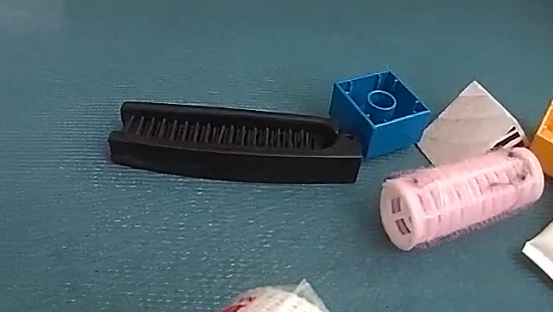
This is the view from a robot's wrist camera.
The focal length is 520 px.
**Guess the length of the black comb at (196, 141).**
4.0 inches.

**If I'm looking through this camera, how far away is the black comb at (196, 141)?**
8.1 inches.

**depth of the pink foam tube at (433, 203)**
7.0 inches.

**The pink foam tube at (433, 203) to the black comb at (196, 141), how far?**
3.7 inches.

